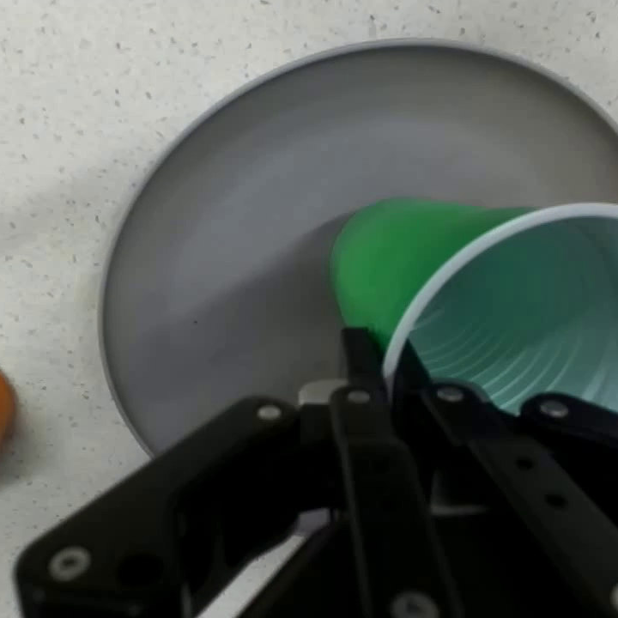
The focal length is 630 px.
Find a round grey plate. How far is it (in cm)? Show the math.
Location: (421, 118)
Edge pixels: (100, 331), (571, 86)
Span in the image = √((571 − 100)² + (331 − 86)²) = 531 px
Physical span ≈ 22.4 cm
Distance from the camera = focal length × physical span / span in the image = 630 × 22.4 / 531 = 26.6 cm
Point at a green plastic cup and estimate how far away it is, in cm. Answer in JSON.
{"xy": [563, 299], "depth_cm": 20.2}
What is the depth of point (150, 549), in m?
0.085
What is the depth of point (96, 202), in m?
0.277
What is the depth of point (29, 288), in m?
0.294
